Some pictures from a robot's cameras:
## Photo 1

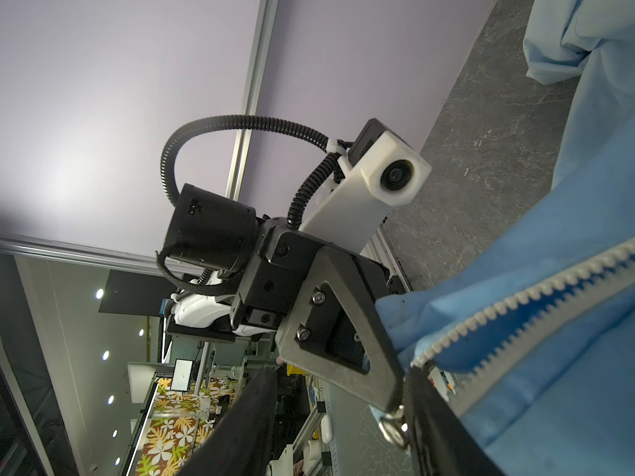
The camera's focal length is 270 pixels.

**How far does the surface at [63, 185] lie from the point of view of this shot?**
~63.6 cm

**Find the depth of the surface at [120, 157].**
~61.1 cm

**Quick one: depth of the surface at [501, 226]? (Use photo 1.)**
~35.9 cm

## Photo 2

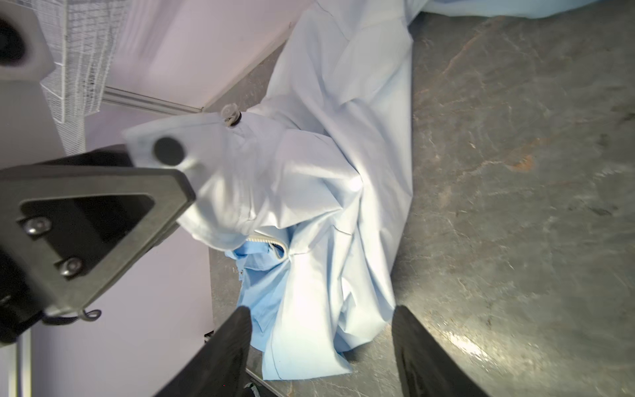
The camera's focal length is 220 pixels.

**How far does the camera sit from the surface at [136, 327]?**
~63.5 cm

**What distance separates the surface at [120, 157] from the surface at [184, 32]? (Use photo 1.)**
~28.5 cm

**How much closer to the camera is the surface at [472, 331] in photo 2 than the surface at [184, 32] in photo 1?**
24.1 cm

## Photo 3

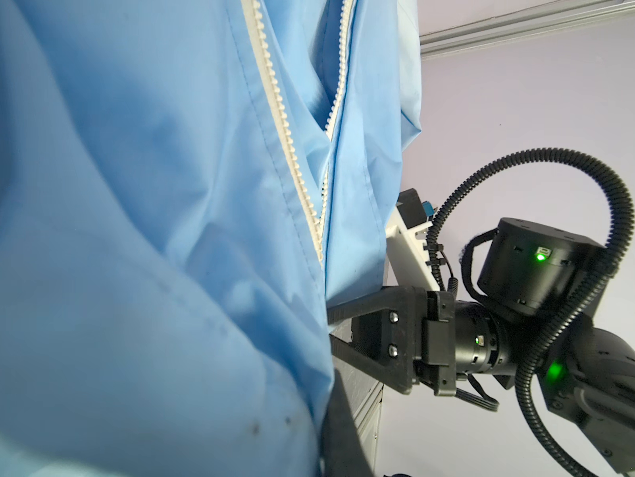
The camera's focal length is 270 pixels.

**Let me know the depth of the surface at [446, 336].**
~16.3 cm

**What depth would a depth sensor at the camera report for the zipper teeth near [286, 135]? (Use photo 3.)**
~10.6 cm

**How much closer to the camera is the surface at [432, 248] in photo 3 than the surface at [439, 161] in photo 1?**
31.5 cm

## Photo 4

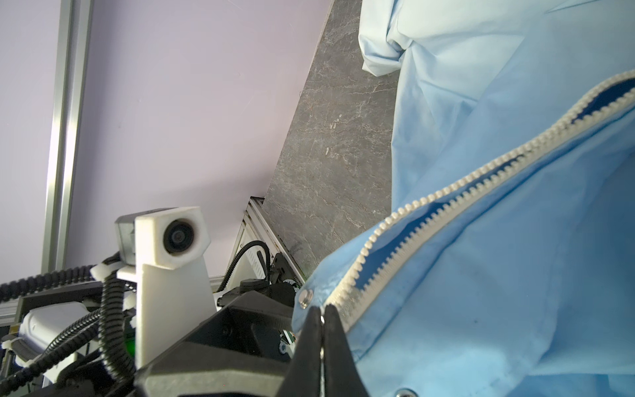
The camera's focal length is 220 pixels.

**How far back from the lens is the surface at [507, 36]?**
~21.1 cm

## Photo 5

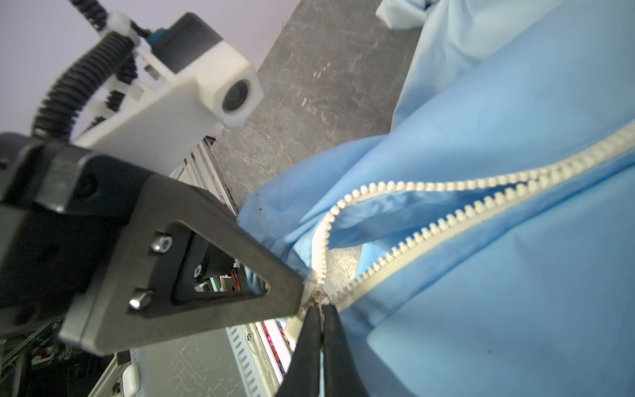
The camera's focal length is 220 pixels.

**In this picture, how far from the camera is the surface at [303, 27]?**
~41.2 cm

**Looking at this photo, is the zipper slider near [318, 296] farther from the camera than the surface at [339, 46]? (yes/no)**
No

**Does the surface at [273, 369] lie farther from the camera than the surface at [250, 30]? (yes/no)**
No

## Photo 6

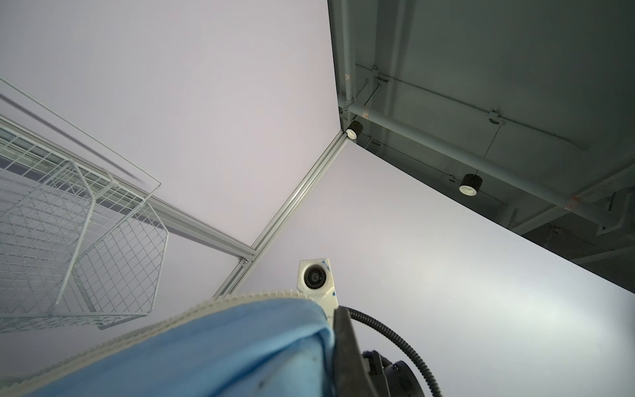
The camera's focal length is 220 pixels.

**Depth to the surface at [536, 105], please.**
~207.2 cm

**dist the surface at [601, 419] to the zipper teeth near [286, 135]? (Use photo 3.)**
~24.1 cm

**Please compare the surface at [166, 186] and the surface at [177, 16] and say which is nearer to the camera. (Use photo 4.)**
The surface at [177, 16]

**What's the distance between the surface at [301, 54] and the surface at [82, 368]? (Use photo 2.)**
~85.3 cm

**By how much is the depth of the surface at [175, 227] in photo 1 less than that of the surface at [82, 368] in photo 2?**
35.4 cm

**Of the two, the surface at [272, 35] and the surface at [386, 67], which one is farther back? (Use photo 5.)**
The surface at [272, 35]

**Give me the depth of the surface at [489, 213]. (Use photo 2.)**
~24.5 cm

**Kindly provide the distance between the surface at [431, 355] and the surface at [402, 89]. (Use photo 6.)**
~289.0 cm

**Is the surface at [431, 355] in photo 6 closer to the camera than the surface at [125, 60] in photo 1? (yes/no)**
No

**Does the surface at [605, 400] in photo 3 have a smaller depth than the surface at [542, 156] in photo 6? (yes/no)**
Yes

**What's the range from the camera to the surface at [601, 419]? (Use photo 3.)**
~17.0 cm

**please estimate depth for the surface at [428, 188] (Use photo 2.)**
~28.6 cm

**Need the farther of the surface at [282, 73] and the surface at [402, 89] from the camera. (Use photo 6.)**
The surface at [402, 89]

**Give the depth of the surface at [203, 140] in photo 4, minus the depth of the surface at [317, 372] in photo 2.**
17.2 cm

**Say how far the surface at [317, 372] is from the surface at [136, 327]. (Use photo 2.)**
~60.5 cm

